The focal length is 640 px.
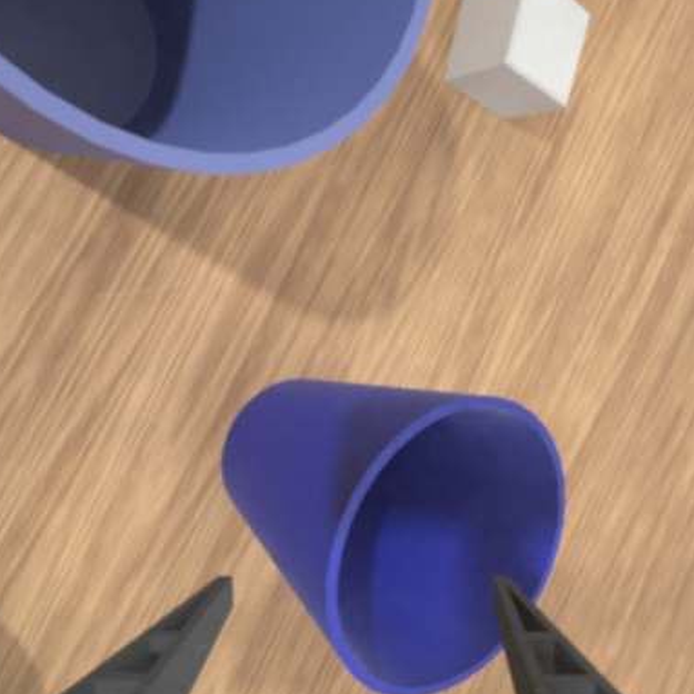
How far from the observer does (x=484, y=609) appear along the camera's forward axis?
0.194m

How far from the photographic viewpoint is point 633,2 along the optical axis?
31.6cm

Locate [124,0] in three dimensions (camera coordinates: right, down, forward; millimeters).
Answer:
(-62, -97, 195)

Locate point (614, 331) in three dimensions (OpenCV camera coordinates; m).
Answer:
(0.149, -0.009, 0.348)

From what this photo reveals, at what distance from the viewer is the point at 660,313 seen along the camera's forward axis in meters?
0.369

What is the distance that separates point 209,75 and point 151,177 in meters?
0.047

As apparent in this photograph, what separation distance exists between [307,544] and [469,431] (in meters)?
0.072

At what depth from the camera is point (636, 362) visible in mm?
364

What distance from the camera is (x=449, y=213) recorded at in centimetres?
27.3

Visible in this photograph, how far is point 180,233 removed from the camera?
8.48 inches

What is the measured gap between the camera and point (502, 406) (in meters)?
0.169

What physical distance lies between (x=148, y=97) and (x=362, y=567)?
6.52 inches

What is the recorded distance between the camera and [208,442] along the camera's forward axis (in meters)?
0.229
